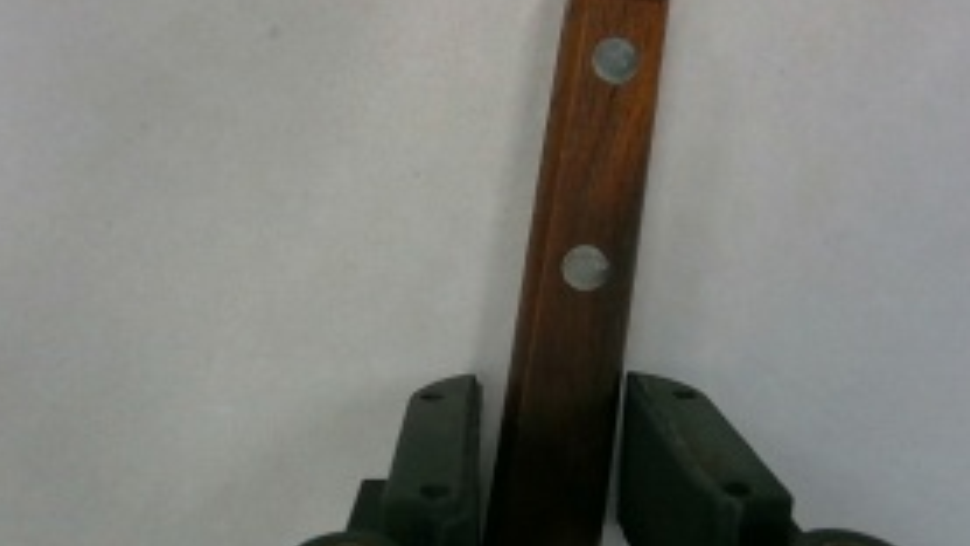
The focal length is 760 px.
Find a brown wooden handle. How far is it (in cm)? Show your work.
Pixel: (579, 229)
Edges: (515, 331), (626, 345)
Apparent span = √((626 - 515)² + (345 - 331)²) = 112 px
True span ≈ 1.3 cm
Depth = focal length × true span / apparent span = 760 × 1.3 / 112 = 8.8 cm
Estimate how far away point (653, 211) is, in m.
0.11
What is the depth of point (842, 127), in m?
0.11
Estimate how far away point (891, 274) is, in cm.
10.9
